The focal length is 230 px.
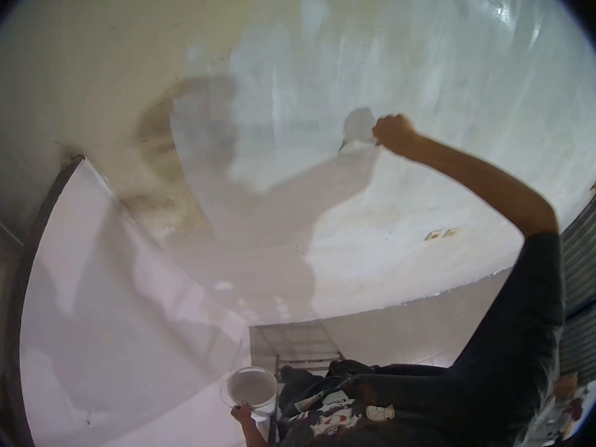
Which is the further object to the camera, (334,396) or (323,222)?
(323,222)

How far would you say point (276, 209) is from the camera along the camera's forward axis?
2.323ft

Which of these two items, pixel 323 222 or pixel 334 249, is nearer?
pixel 323 222

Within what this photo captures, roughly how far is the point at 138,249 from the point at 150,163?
298 mm

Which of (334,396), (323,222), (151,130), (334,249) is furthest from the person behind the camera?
(334,249)

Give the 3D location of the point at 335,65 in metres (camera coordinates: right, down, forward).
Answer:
(0.076, -0.308, 0.366)

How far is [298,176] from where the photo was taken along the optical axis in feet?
1.987

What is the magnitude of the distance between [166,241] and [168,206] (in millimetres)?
178

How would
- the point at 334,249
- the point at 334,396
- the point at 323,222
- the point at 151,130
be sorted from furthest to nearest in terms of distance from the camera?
1. the point at 334,249
2. the point at 323,222
3. the point at 151,130
4. the point at 334,396

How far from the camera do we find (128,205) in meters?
0.584

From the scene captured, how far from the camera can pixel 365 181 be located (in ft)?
2.093

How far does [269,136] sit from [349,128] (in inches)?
7.30

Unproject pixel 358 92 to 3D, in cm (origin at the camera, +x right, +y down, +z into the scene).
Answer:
(13.0, -27.7, 41.9)

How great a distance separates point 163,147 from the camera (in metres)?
0.460

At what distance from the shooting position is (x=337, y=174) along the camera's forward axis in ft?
2.007

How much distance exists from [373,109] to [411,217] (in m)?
0.535

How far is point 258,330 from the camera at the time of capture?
2.043 meters

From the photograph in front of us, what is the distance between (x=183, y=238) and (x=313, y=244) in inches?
19.69

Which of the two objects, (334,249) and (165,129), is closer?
(165,129)

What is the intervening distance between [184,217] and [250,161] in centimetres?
30.9

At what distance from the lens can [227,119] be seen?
441 mm

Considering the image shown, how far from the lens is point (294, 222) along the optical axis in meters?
0.778

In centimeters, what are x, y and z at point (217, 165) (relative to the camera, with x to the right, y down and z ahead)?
(-20.3, -14.8, 54.2)
